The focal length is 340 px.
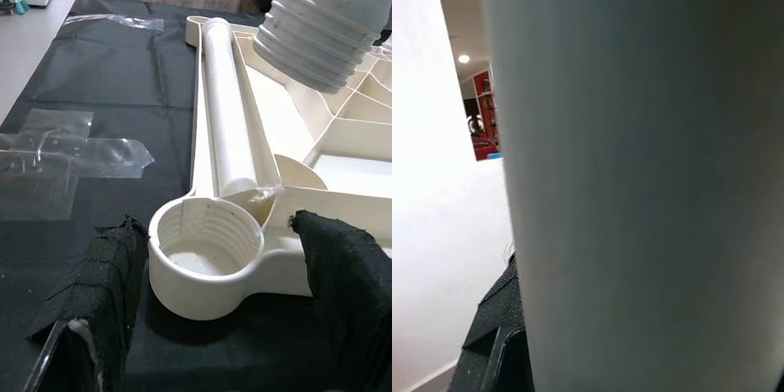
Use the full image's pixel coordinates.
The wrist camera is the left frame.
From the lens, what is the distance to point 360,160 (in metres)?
0.264

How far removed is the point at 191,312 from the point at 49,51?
0.372 meters

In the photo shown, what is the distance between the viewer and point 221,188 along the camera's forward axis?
0.581ft

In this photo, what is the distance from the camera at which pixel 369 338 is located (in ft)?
0.208

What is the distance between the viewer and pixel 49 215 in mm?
190

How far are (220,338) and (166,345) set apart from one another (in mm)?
24

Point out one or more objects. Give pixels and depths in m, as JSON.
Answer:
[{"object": "empty threaded socket", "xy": [205, 254], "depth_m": 0.165}]

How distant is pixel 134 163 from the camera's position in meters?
0.239

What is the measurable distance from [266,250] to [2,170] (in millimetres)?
176

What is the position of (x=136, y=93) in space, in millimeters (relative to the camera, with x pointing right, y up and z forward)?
(-59, 101, 328)

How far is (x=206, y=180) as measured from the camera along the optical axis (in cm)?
19.1

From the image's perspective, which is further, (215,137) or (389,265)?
(215,137)

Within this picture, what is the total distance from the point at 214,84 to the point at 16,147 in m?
0.159

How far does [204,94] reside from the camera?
0.286m

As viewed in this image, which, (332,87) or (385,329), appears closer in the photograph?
(385,329)

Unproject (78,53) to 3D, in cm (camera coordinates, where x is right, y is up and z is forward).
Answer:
(-14.0, 16.9, 39.5)

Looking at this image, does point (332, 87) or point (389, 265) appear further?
point (332, 87)

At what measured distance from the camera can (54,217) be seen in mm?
189
